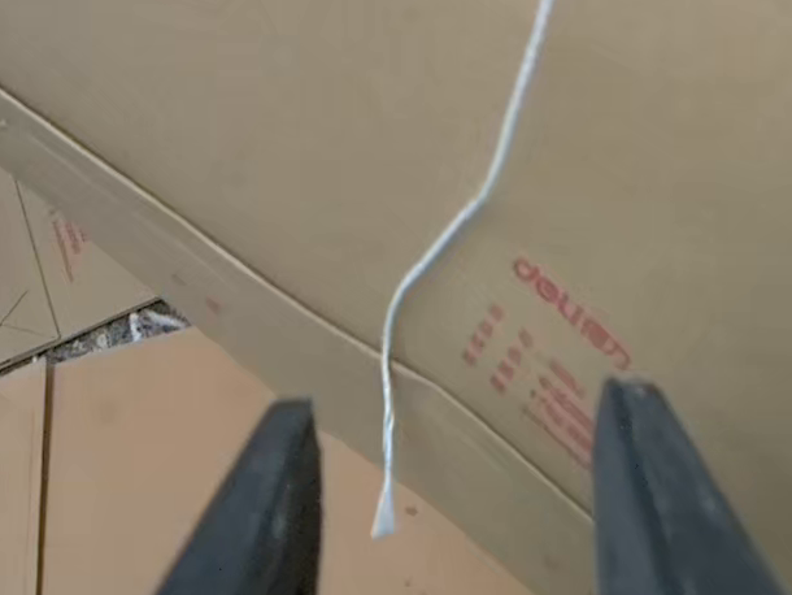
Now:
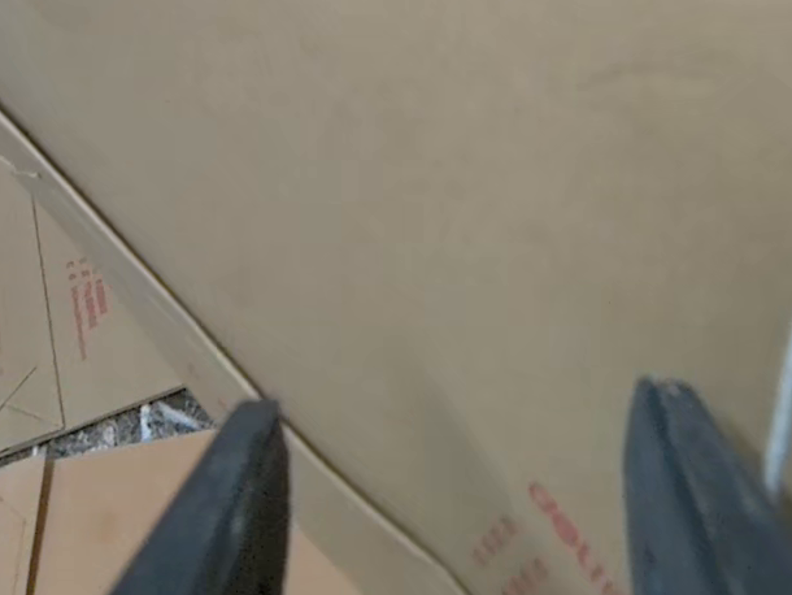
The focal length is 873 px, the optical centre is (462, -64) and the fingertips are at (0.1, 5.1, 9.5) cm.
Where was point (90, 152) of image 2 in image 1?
[72, 79]
